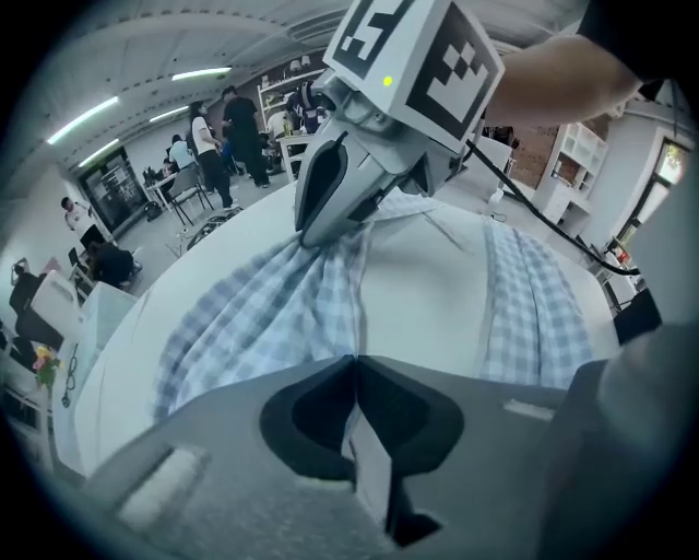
The camera depth at the shirt at [263, 318] is 129 millimetres.
Measured in 3D, the distance from the shirt at [263, 318] to the spot at [354, 153] is 146 millimetres.
The camera depth at the spot at [285, 316] is 130 millimetres.
